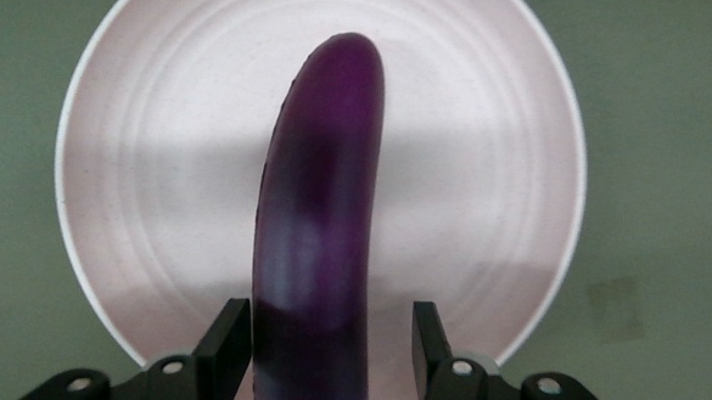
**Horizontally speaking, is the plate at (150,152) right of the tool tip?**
no

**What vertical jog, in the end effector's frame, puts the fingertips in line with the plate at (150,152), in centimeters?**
up 5.7 cm

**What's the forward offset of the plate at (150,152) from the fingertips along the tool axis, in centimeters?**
3.2 cm

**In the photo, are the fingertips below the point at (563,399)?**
no

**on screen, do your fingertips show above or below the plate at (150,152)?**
below

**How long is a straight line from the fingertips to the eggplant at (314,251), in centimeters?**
3.6 cm

